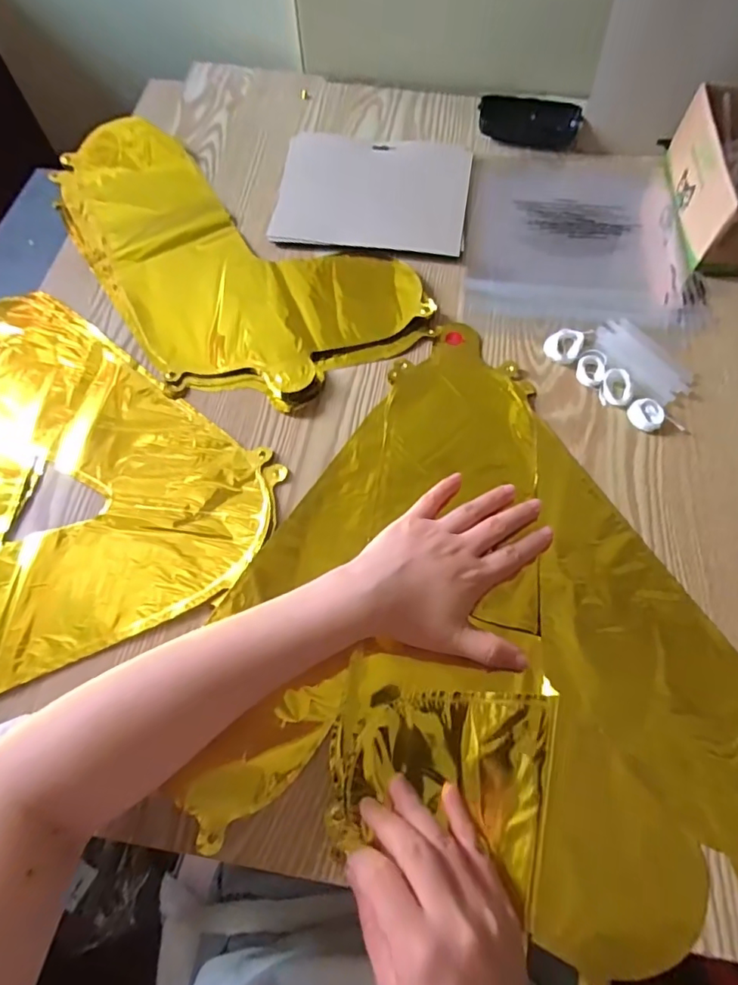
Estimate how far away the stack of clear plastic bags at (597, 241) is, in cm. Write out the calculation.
Opposite edges: (465, 278), (701, 279)
Real size ≈ 23.9 cm
Size in pixels = √((701 − 465)² + (279 − 278)²) = 236 px
Focal length ≈ 520 px
Depth = focal length × real size / size in pixels = 520 × 23.9 / 236 = 52.7 cm
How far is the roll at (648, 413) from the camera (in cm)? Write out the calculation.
Opposite edges: (626, 415), (665, 415)
Real size ≈ 3.2 cm
Size in pixels = 665 − 626 = 39 px
Depth = focal length × real size / size in pixels = 520 × 3.2 / 39 = 42.7 cm
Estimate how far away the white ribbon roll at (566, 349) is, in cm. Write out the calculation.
Opposite edges: (542, 346), (584, 346)
Real size ≈ 3.6 cm
Size in pixels = 584 − 542 = 42 px
Depth = focal length × real size / size in pixels = 520 × 3.6 / 42 = 44.6 cm
